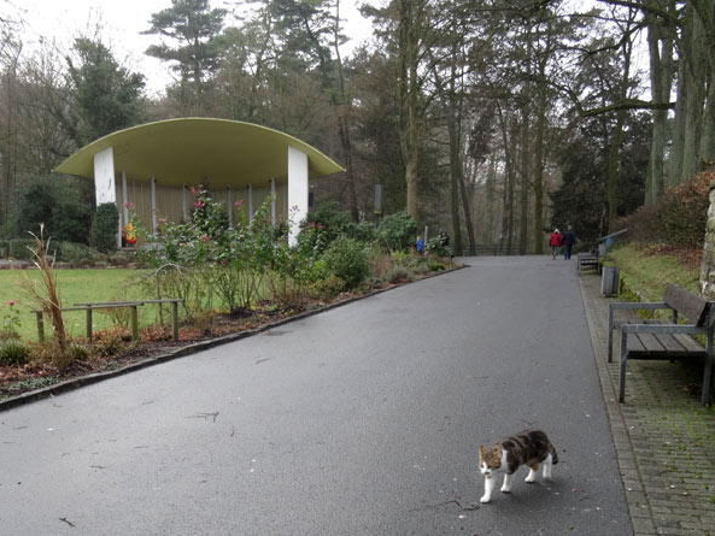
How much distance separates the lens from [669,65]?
2072cm

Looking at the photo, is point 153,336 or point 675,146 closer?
point 153,336

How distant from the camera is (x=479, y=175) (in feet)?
152

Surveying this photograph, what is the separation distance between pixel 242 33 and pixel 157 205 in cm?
1200

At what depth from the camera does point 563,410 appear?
16.1 feet

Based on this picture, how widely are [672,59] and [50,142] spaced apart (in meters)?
31.7

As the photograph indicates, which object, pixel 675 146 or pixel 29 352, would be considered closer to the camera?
pixel 29 352

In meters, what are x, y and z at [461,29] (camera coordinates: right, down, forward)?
(2.83, -6.53, 14.50)

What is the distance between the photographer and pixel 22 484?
11.7 feet

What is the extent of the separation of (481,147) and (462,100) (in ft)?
13.0

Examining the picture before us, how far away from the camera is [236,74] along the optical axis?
32.5 meters

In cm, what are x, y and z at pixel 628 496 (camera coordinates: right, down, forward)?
(169, 143, 331)

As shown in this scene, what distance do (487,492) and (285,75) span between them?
34.6m

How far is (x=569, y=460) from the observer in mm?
3853

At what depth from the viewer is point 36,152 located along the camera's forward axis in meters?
31.8

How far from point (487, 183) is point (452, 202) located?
29.9ft

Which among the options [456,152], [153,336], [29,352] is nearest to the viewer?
[29,352]

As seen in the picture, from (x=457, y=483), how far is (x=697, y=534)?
1347 mm

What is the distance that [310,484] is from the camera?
3.53 m

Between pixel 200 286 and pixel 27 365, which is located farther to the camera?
pixel 200 286

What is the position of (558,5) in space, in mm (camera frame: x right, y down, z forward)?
(5307, -6932, 13987)

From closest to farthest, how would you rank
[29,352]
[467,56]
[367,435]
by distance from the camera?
[367,435]
[29,352]
[467,56]

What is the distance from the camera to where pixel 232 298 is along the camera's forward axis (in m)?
9.52
